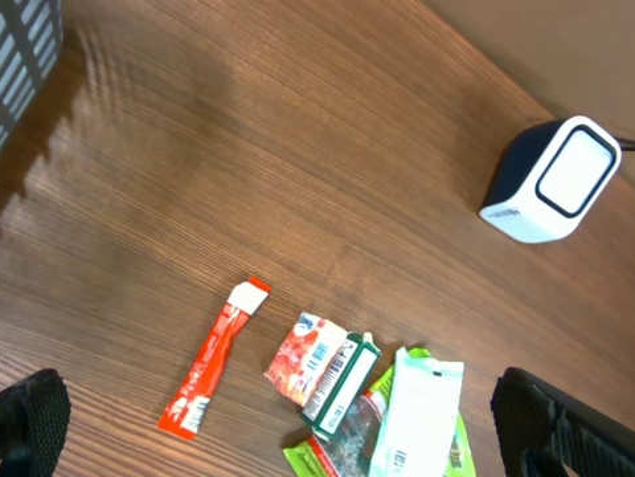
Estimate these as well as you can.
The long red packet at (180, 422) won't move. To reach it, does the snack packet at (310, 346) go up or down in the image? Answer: down
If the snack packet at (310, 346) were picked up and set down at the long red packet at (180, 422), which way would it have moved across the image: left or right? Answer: left
